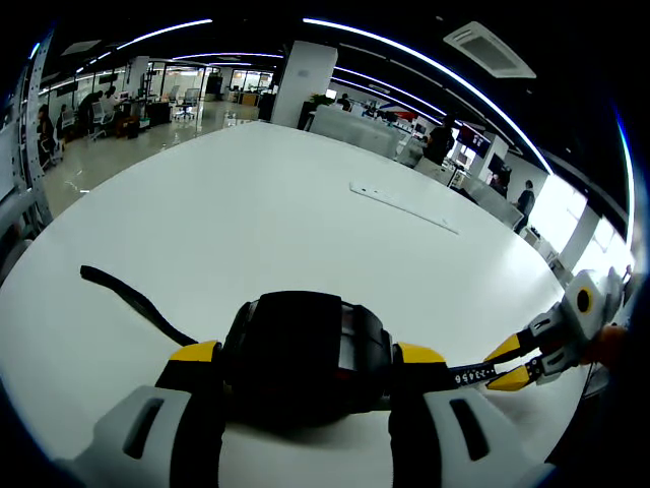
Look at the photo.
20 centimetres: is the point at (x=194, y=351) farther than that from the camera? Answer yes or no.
No

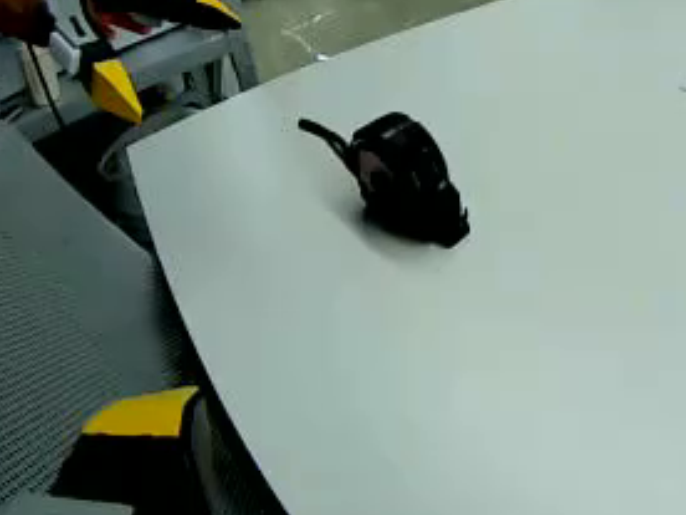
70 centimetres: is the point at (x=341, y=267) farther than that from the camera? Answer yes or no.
No

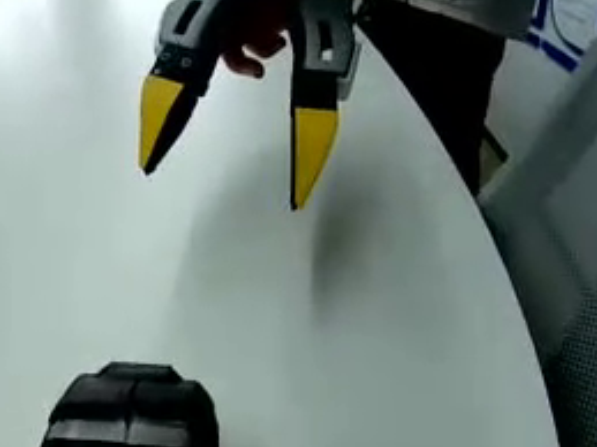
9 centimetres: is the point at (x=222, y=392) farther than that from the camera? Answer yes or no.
Yes

